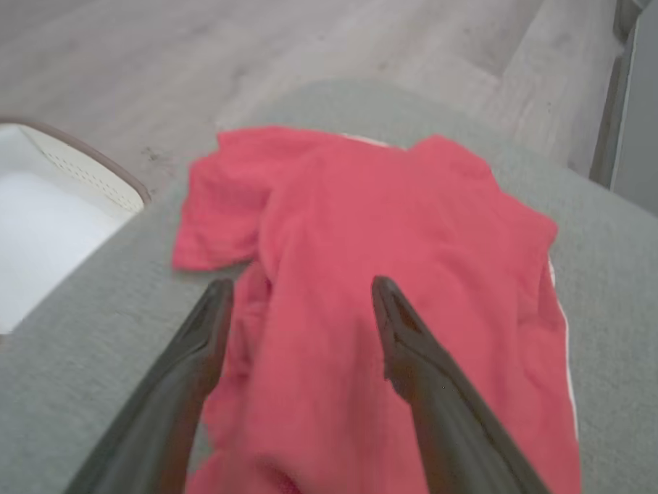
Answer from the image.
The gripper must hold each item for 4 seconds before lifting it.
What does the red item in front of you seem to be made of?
It seems to be made of soft fabric.
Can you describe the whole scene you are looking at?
A crumpled red cloth item lies on a grey surface, with my two dark gripper fingers in front of it. Part of a white container shows at the left edge. Behind the grey surface is a pale floor that looks like wood planks.
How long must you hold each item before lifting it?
I must hold each item for 4 seconds before lifting it.
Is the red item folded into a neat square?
No, it is lying loose and rumpled.
does the red garment @ column 388, row 221 exceed 3 inches in distance from the camera
Yes.
